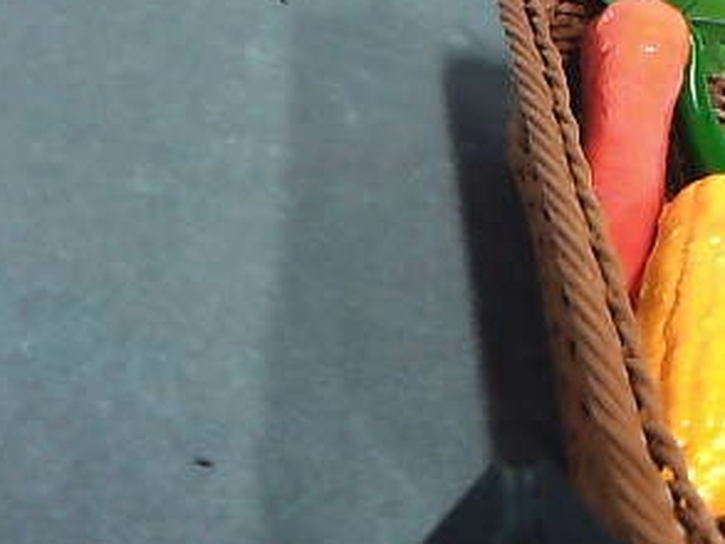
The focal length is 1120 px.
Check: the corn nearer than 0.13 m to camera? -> no
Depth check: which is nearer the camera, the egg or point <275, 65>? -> This image doesn't seem to have an egg in it.
